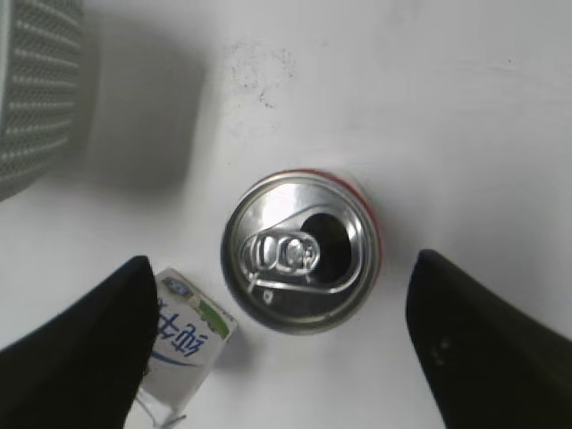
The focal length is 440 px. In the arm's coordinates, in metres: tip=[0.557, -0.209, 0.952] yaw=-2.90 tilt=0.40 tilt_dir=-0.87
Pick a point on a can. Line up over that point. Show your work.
Can: at (300, 249)
Spot straight below the gripper: (294, 272)
Gap right in the image ~ 0.002 m
Gap up in the image ~ 0.008 m
Image right, in the arm's axes = (cos(yaw), sin(yaw)) = (cos(-2.90), sin(-2.90)) = (-0.971, -0.239)
Image up, in the arm's axes = (-sin(yaw), cos(yaw)) = (0.239, -0.971)
Move = gap right * image right + gap up * image up = 0.002 * (-0.971, -0.239) + 0.008 * (0.239, -0.971) = (0.000, -0.008) m
New position = tip + move = (0.557, -0.209) + (0.000, -0.008) = (0.557, -0.217) m
Distance to move = sqrt(0.000**2 + (-0.008)**2) = 0.008 m
Lined up to begin with (within 0.02 m)? 0.008 < 0.02, so yes
